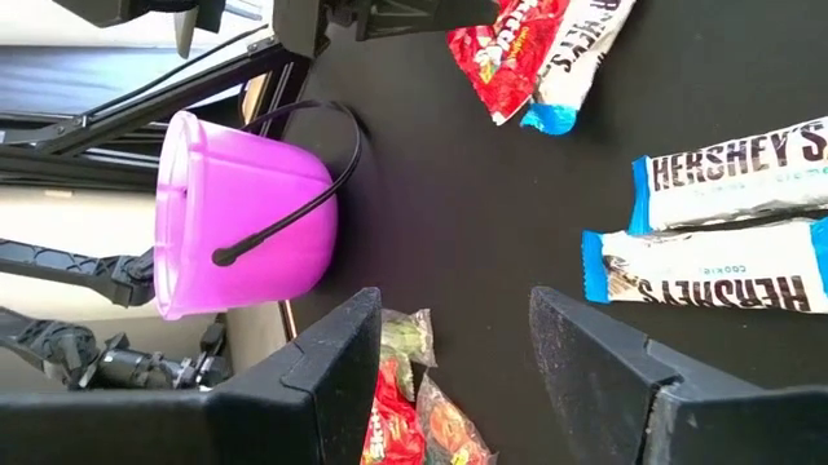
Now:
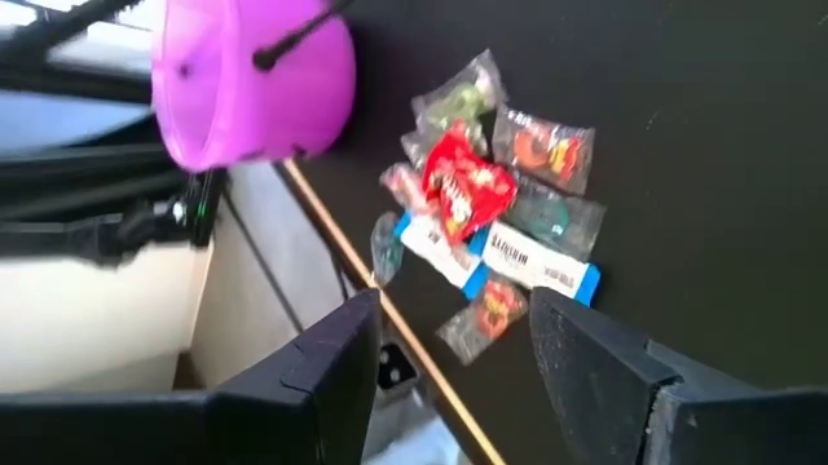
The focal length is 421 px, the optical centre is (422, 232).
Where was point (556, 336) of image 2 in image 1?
on the gripper
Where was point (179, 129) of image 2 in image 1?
[168, 256]
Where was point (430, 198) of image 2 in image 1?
hidden
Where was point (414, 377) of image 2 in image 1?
out of view
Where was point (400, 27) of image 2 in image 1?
[375, 222]
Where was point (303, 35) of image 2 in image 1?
[269, 233]
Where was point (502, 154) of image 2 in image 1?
[424, 414]
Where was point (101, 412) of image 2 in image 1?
on the gripper
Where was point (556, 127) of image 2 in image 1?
[470, 426]
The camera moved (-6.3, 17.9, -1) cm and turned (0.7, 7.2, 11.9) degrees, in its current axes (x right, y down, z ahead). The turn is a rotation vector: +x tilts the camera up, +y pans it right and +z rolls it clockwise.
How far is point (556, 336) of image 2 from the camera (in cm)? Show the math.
Match in image 1: it moves with the camera, so can't triangulate
Estimated depth ≈ 8.8 cm
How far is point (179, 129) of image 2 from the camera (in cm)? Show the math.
Match in image 1: (168, 256)
Lens distortion: small
Without the rotation = (168, 256) rotated by (-0.7, -7.2, -11.9) degrees = (102, 326)
Parallax in y = 326 - 129 = 197 px
Pixels from centre = 326 - 232 = 94 px
Depth = (focal length · move down - pixels from centre · move ahead) / parallax = (421 · 17.9 - 94 · (-1)) / 197 = (7535.9 - (-94)) / 197 = 7629.9 / 197 = 38.7 cm
